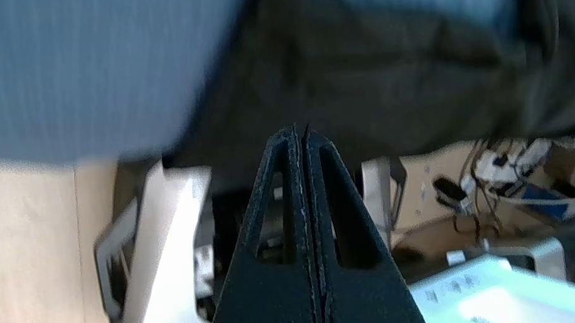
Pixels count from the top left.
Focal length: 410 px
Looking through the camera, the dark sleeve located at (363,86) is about 8 inches away.
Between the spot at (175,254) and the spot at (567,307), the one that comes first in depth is the spot at (567,307).
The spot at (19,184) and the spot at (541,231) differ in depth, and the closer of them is the spot at (541,231).
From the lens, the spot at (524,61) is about 10 inches away.
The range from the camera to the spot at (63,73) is 6 inches.
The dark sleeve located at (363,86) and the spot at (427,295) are 10 inches apart.
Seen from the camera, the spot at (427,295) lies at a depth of 15 inches.
